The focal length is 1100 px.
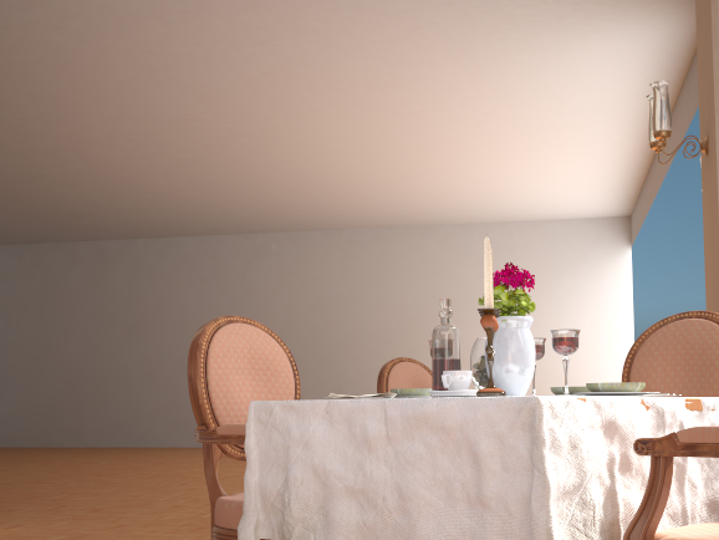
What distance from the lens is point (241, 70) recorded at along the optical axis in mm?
10898

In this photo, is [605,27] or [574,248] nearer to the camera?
[605,27]

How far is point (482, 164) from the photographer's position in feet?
50.3

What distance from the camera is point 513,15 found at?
962 centimetres

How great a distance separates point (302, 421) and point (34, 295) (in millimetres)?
19997

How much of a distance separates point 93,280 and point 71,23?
12.2 metres

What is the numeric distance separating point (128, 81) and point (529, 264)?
1028 cm

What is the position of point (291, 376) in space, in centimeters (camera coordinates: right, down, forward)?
(-20, 31, 319)

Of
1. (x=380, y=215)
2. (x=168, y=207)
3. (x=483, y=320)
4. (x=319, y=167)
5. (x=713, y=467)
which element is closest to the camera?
(x=483, y=320)

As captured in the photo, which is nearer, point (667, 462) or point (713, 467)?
point (667, 462)

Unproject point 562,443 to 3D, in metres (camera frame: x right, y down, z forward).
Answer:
(0.36, 0.31, 1.96)

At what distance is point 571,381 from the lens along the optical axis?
1939 centimetres

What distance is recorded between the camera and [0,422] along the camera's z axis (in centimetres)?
2113

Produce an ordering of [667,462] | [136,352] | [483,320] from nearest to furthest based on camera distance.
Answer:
[667,462] < [483,320] < [136,352]

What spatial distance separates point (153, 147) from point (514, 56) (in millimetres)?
5190

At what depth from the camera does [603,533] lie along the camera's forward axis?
80.5 inches

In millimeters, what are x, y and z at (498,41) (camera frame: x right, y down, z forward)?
(1252, -2070, 10281)

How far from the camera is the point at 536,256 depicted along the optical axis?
64.8ft

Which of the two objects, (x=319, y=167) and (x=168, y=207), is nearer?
(x=319, y=167)

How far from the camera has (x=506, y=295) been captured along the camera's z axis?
2.39 meters

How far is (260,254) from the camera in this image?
67.7ft

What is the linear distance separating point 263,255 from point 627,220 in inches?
258

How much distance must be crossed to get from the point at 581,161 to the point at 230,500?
1307 cm
